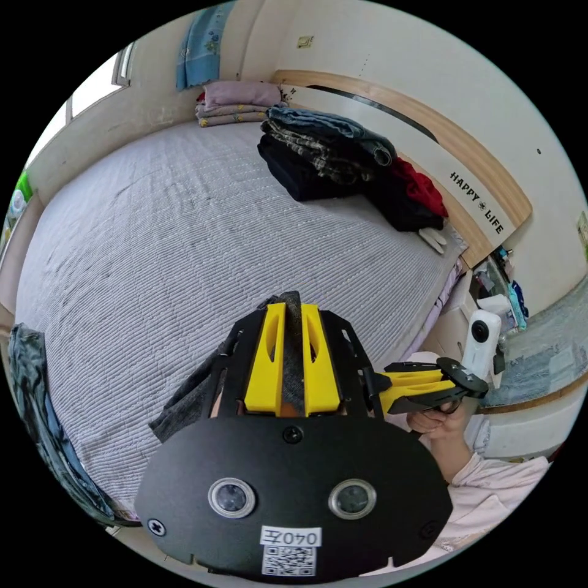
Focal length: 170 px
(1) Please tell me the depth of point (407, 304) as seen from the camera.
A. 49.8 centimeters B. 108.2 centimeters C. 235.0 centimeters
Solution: A.
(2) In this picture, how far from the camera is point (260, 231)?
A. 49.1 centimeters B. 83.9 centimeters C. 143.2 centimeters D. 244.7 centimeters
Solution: A.
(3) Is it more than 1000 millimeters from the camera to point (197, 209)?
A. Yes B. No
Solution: B.
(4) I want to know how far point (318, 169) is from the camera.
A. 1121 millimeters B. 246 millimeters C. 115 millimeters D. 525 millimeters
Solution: D.
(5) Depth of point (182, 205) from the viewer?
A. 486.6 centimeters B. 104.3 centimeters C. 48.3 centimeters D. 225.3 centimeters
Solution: C.
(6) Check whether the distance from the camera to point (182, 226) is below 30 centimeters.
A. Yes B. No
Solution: B.
